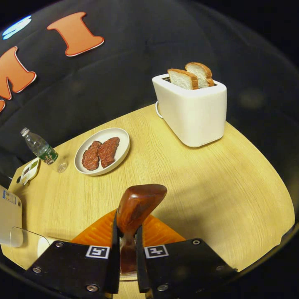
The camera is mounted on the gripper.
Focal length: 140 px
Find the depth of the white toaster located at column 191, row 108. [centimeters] 23.3
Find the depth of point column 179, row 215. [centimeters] 21.7
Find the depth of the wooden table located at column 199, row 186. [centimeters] 24.9
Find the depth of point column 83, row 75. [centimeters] 39.6
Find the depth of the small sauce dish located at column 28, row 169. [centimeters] 47.0
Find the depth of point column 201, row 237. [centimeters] 17.0
